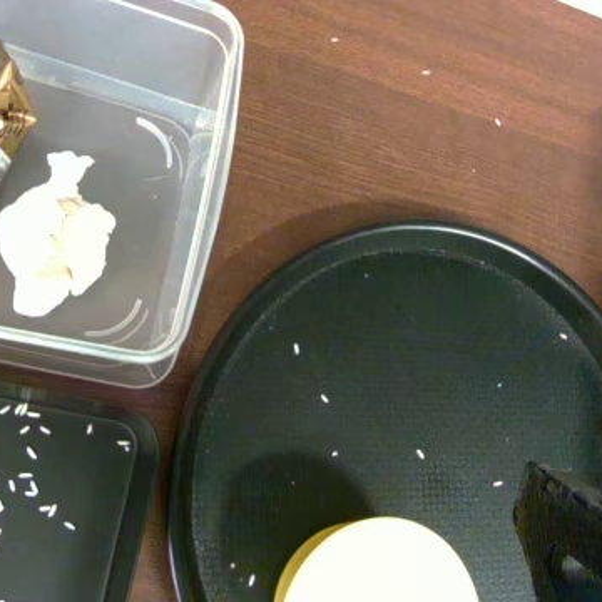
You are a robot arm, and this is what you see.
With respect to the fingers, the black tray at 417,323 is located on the right.
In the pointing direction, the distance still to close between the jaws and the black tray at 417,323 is 11 in.
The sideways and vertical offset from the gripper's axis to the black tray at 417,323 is 4 in right and 4 in down.
